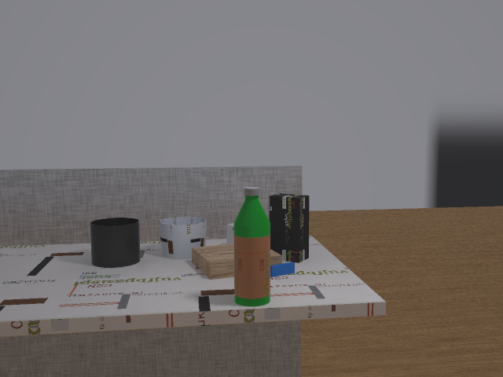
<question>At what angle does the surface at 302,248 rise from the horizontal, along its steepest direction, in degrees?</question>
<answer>90 deg.</answer>
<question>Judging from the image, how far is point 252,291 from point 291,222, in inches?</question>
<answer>13.4 in.</answer>
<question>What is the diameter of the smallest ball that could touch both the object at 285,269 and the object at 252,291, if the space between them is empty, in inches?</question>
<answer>5.0 in.</answer>
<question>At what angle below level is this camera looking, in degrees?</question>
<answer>7 deg.</answer>
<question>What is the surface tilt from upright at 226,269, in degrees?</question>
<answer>0 deg.</answer>
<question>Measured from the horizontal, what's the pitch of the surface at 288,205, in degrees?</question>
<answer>90 deg.</answer>
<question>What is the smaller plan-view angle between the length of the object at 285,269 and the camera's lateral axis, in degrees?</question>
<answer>31 deg.</answer>
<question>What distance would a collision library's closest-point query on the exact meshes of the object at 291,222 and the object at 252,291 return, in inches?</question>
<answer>10.3 in.</answer>
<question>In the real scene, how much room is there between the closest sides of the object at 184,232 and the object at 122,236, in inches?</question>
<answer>2.1 in.</answer>
